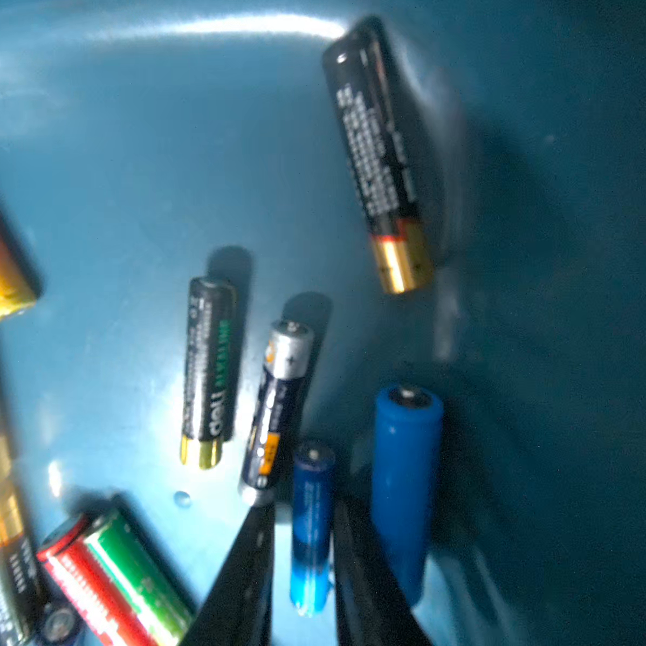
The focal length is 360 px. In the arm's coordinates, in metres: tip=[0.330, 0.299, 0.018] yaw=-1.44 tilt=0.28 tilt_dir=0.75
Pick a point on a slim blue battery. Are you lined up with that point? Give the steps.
Slim blue battery: at (311, 536)
Where the gripper would land: (288, 524)
Offset right in the image ~ 0.007 m
Offset up in the image ~ 0.004 m
Image right, in the arm's axes = (cos(yaw), sin(yaw)) = (cos(-1.44), sin(-1.44)) = (0.130, -0.991)
Image up, in the arm's axes = (-sin(yaw), cos(yaw)) = (0.991, 0.130)
Move = offset right * image right + offset up * image up = 0.007 * (0.130, -0.991) + 0.004 * (0.991, 0.130) = (0.005, -0.006) m
New position = tip + move = (0.330, 0.299) + (0.005, -0.006) = (0.335, 0.293) m
Length of the move = sqrt(0.005**2 + (-0.006)**2) = 0.008 m
Lined up (within 0.02 m)? 0.008 < 0.02, so yes
